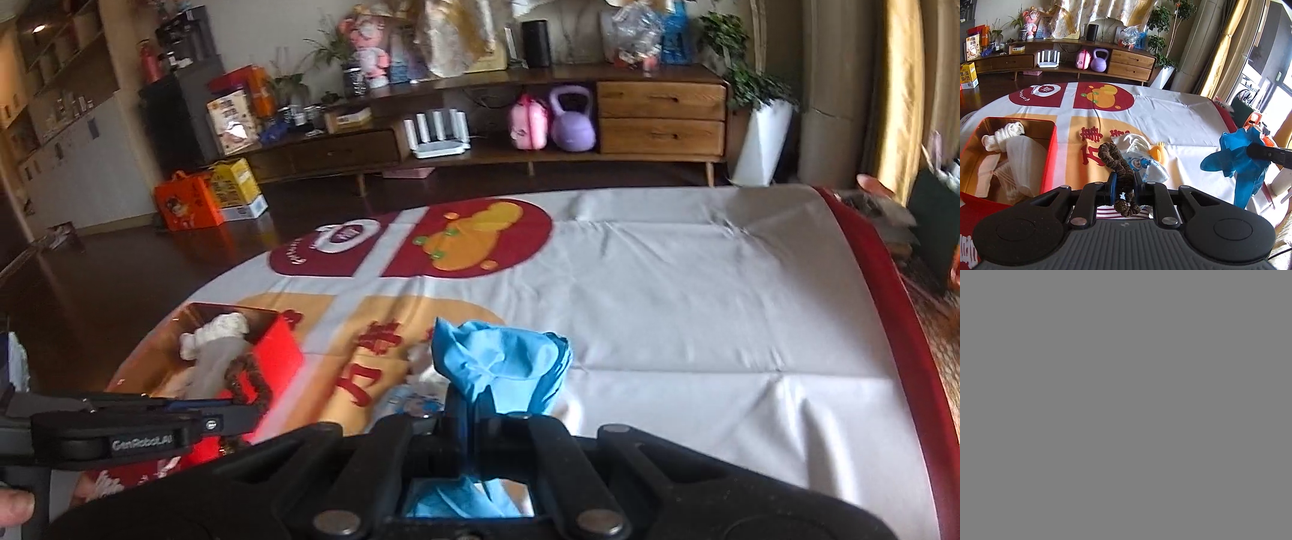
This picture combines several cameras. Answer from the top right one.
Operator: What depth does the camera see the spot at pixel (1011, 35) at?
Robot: 1.213 m
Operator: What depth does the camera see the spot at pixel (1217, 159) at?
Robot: 0.208 m
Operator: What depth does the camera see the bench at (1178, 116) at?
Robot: 0.566 m
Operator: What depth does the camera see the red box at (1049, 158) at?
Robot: 0.227 m
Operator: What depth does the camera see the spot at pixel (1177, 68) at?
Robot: 1.754 m
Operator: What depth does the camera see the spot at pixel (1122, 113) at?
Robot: 0.480 m
